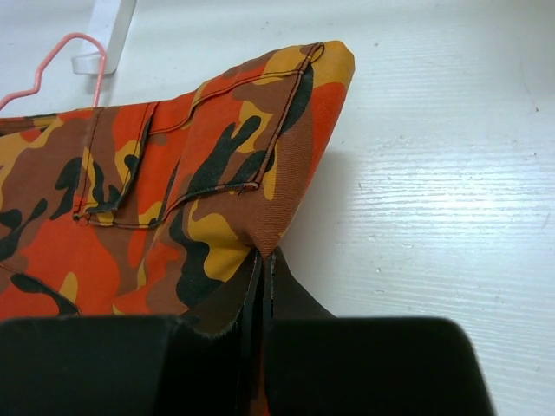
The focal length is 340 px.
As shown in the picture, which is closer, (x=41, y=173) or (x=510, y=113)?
(x=510, y=113)

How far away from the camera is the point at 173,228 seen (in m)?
0.175

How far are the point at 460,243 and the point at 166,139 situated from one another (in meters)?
0.218

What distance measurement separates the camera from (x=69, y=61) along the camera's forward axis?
35.2cm

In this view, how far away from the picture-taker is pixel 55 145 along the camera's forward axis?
28.7cm

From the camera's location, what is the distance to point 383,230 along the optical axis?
23.5cm

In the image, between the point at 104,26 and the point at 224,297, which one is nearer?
the point at 224,297

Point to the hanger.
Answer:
(60, 46)

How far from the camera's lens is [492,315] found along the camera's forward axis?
0.677ft

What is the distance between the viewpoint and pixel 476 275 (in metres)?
0.214

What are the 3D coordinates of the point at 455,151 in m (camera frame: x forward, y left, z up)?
(0.237, -0.123, 0.041)

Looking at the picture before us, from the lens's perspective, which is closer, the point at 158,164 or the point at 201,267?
the point at 201,267

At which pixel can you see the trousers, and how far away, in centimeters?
[199, 173], 17.4 centimeters

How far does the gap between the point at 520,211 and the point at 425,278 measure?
0.244 ft

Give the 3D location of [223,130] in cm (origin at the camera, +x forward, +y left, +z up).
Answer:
(18.1, 2.9, 4.2)

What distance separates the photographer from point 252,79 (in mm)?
186

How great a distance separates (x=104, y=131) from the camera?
27.2 cm

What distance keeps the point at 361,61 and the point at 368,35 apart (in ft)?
0.082

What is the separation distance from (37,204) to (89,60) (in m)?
0.145
